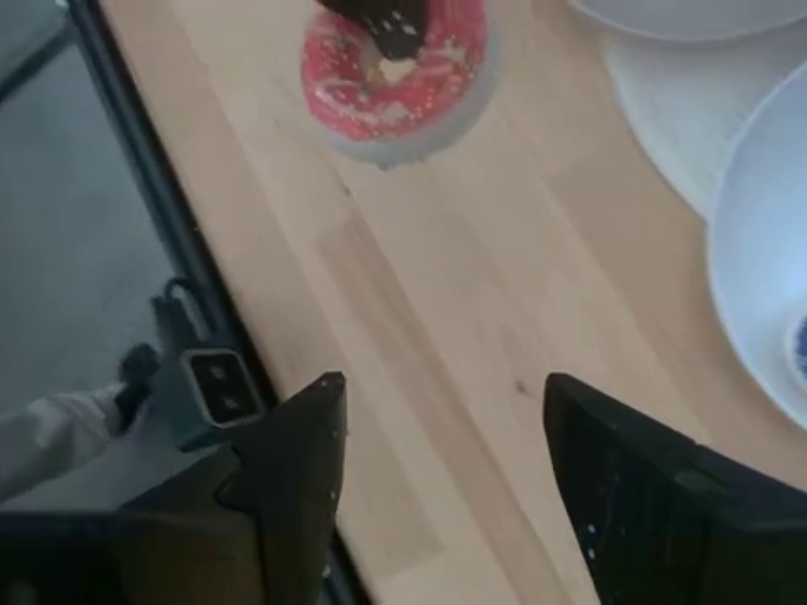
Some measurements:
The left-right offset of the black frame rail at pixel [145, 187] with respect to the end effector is 7in left.
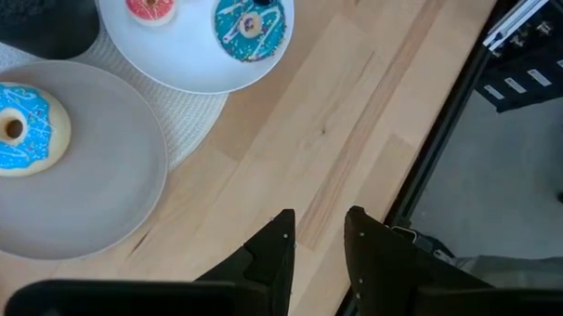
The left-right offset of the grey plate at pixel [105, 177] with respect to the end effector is 7in left.
